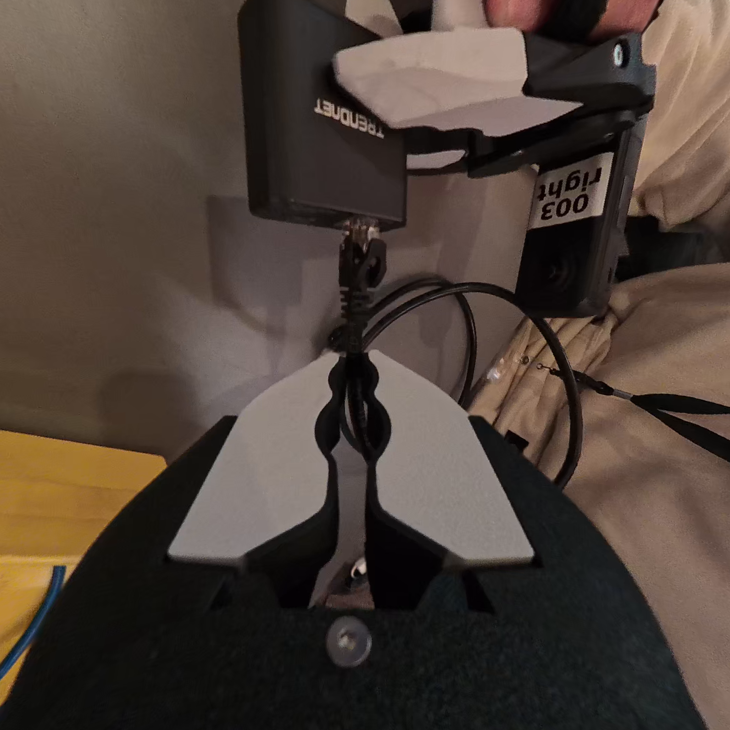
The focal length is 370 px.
Prompt: What's the z-distance of pixel 201,296 from the camera in millimeters? Just the number.
Response: 207

Prompt: In terms of depth, which comes first from the camera: the small black switch near 319,134 or the grey wall near 57,134?
Response: small black switch

Prompt: Please tell me whether pixel 599,224 or pixel 717,249 is farther from the camera.
Response: pixel 717,249

Prompt: What's the distance from my viewpoint to pixel 65,111 in millimeters? Just the number.
Response: 157

Prompt: what is distance of pixel 529,384 to the camera
(in millimeters) Just the number.
Response: 433

Prompt: The grey wall near 57,134 and the small black switch near 319,134: distance in millimeters? Just the number.
Response: 133

Prompt: Now determine: pixel 389,369 or pixel 201,21, which is farther from the camera?
Response: pixel 201,21

